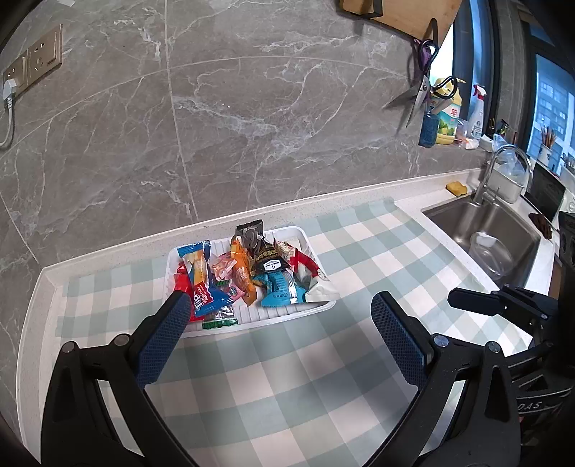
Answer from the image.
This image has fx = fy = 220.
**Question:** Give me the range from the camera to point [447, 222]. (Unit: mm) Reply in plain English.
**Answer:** Around 644 millimeters.

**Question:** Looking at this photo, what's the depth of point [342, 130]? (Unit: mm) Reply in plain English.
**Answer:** That's 419 millimeters.

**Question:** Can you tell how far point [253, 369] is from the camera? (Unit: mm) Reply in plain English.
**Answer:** The depth is 265 millimeters.

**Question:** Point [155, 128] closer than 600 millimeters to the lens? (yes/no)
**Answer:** yes

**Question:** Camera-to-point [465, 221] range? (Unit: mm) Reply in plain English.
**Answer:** I'd estimate 726 millimeters.

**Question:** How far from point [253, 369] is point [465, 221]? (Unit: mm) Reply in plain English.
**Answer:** I'd say 997 millimeters.

